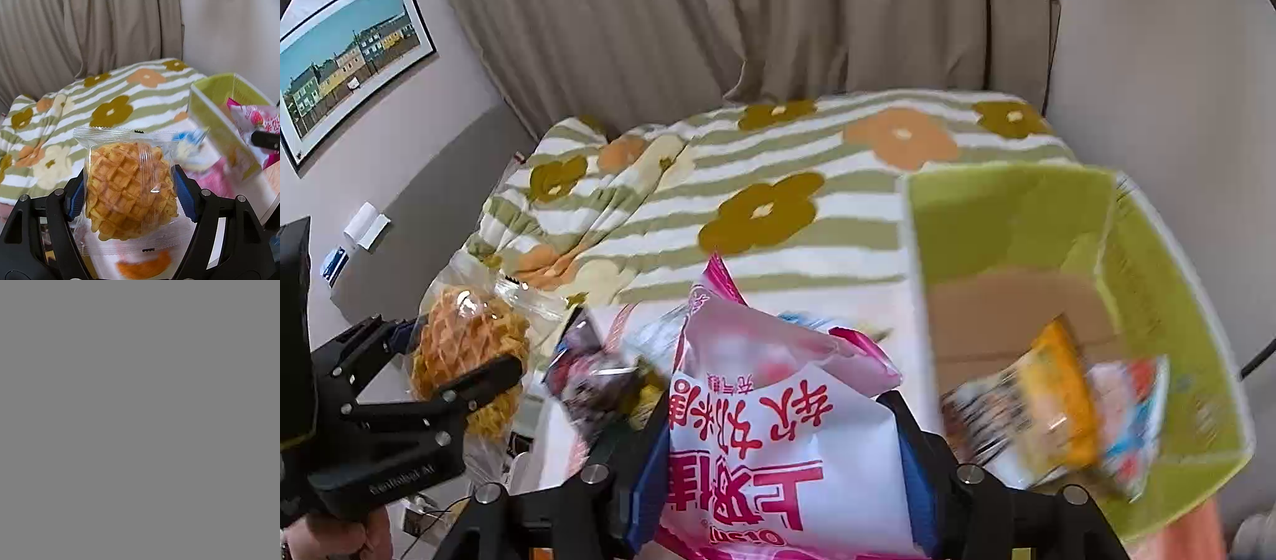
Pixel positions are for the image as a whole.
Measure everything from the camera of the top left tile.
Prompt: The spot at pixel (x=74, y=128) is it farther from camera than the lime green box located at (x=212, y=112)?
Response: yes

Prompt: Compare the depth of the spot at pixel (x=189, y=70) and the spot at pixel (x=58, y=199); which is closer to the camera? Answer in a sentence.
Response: Between the spot at pixel (x=189, y=70) and the spot at pixel (x=58, y=199), the one closer to the camera is the spot at pixel (x=58, y=199).

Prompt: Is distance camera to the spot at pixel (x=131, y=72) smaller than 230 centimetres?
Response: yes

